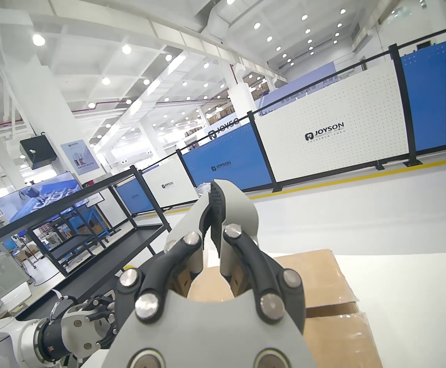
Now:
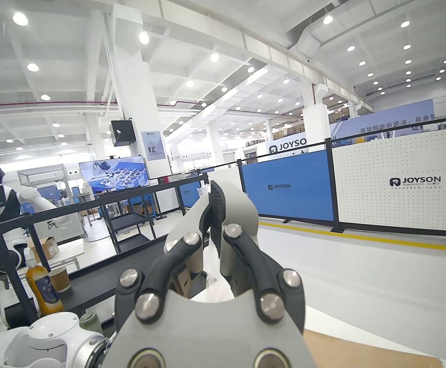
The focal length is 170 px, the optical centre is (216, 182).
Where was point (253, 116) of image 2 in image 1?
[184, 105]
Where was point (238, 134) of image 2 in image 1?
[174, 126]
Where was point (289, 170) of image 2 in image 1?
[227, 148]
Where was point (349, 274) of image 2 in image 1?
[292, 220]
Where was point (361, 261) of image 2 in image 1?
[299, 206]
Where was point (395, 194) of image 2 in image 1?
[312, 146]
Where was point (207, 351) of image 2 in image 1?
on the gripper
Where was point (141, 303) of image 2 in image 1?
on the gripper
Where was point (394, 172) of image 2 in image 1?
[307, 128]
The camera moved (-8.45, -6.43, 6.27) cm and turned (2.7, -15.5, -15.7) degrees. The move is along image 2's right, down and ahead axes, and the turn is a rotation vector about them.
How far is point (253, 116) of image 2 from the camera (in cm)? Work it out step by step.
Match in image 1: (184, 105)
Lens distortion: small
Without the rotation = (184, 105) rotated by (-2.7, 15.5, 15.7) degrees = (251, 115)
Disparity in x = 251 - 253 = -2 px, too small to triangulate
Depth by eye ≈ 613.2 cm
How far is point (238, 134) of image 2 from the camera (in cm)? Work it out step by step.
Match in image 1: (174, 126)
Lens distortion: small
Without the rotation = (174, 126) rotated by (-2.7, 15.5, 15.7) degrees = (236, 133)
Disparity in x = 236 - 238 = -2 px, too small to triangulate
Depth by eye ≈ 607.2 cm
